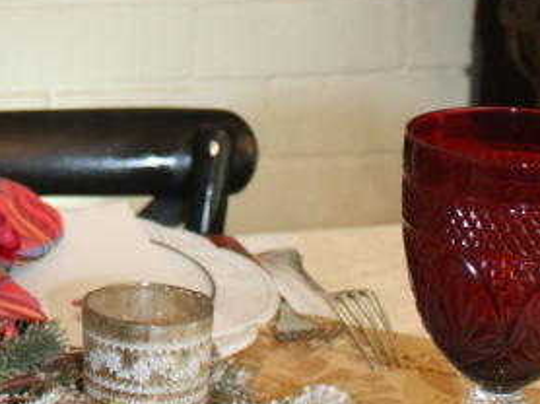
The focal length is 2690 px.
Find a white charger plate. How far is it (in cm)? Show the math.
Pixel: (148, 263)
Endpoints: (20, 265), (276, 296)
Apparent size = sqrt((276 - 20)^2 + (296 - 265)^2) = 258 px
Real size ≈ 13.8 cm
Distance from the camera = focal length * real size / apparent size = 2690 * 13.8 / 258 = 143.9 cm
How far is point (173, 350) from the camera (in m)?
1.20
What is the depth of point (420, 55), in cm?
283.7
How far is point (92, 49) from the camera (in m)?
2.73
